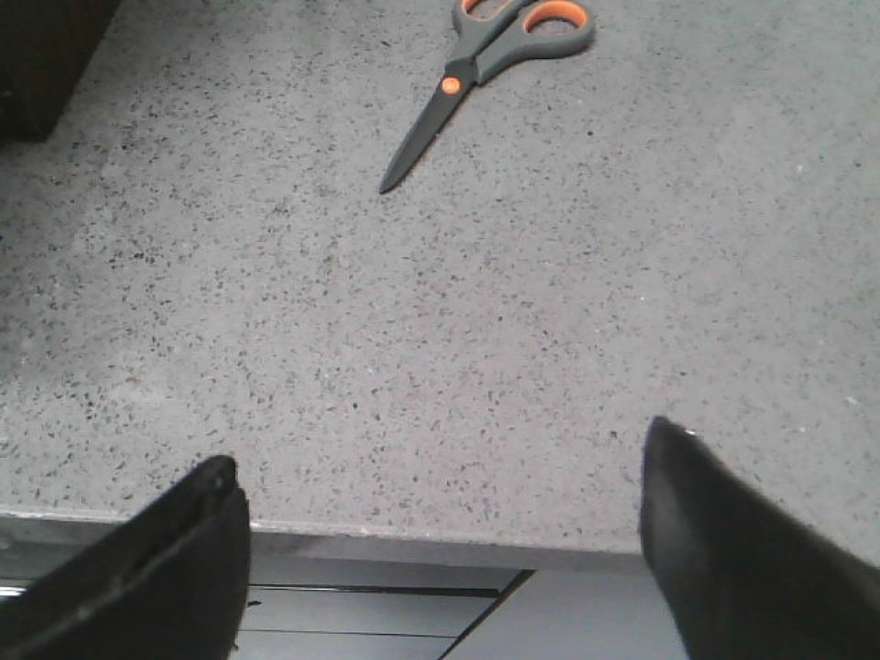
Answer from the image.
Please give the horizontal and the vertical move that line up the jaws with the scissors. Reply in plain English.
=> That's 3.0 cm to the right and 8.0 cm up.
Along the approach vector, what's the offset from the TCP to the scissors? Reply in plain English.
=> Roughly 32.2 cm.
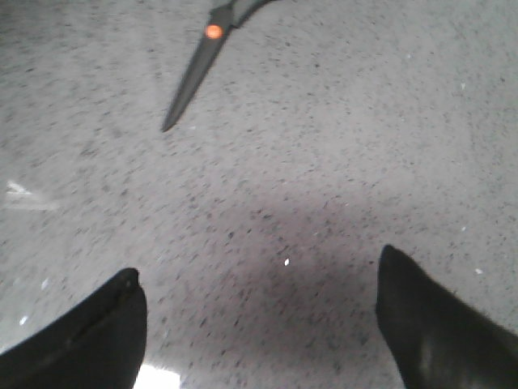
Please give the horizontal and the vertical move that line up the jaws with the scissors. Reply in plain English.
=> That's 2.5 cm to the left and 8.5 cm up.
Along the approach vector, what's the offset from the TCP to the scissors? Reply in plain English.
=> Roughly 22.7 cm.
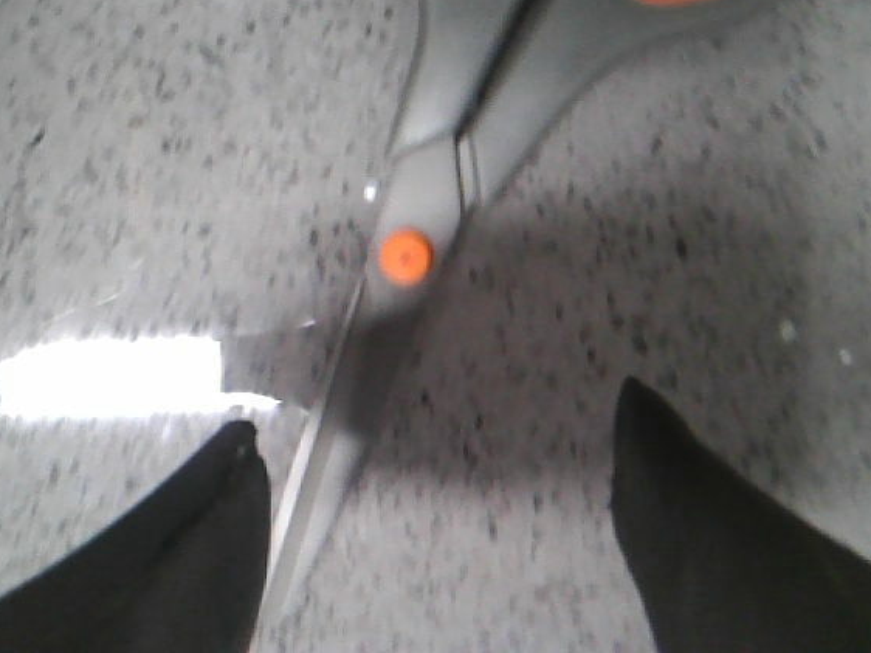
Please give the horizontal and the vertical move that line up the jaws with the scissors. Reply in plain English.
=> That's 1.6 cm to the right and 6.5 cm up.
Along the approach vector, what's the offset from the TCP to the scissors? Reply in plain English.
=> Roughly 5.6 cm.
